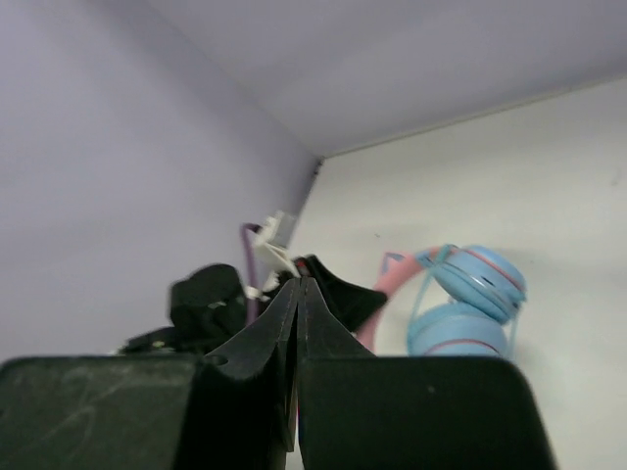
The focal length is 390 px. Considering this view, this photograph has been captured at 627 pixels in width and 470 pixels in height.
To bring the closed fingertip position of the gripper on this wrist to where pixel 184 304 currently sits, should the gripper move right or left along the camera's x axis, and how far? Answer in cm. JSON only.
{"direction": "left", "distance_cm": 10.6}

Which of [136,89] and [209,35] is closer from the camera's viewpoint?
[136,89]

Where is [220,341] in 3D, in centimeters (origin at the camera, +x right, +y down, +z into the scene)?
(-8.5, 9.3, 34.8)

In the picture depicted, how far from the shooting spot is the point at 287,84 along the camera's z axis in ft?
2.925

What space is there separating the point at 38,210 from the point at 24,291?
0.143 metres

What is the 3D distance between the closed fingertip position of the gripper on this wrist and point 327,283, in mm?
267

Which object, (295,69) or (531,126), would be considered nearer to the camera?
(531,126)

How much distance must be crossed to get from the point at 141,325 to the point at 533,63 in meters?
0.861

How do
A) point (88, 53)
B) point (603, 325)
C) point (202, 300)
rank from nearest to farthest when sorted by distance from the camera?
point (202, 300)
point (603, 325)
point (88, 53)

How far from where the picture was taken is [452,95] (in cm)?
74.1

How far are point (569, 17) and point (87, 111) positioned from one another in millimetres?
808

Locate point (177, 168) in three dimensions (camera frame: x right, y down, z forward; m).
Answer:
(-0.295, -0.148, 0.829)

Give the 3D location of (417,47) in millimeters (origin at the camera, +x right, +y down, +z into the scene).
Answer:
(180, -335, 677)

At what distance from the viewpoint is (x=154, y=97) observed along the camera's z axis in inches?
31.31

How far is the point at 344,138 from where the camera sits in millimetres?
983

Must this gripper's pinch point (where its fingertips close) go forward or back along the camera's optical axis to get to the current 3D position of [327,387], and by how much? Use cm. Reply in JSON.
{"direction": "back", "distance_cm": 11.7}

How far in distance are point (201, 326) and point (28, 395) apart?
0.326 meters

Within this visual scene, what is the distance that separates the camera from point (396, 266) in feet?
1.541

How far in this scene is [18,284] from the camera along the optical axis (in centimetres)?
65.5

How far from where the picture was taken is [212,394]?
0.038 m

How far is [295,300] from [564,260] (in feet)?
1.563

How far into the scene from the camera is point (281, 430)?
2.43 inches

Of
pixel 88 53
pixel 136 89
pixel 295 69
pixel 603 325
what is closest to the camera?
pixel 603 325

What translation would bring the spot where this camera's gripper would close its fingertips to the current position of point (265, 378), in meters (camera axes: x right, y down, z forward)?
(-0.002, 0.002, -0.092)

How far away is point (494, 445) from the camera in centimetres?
2.9

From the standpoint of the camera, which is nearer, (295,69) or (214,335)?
(214,335)

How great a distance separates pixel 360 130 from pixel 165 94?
0.444m
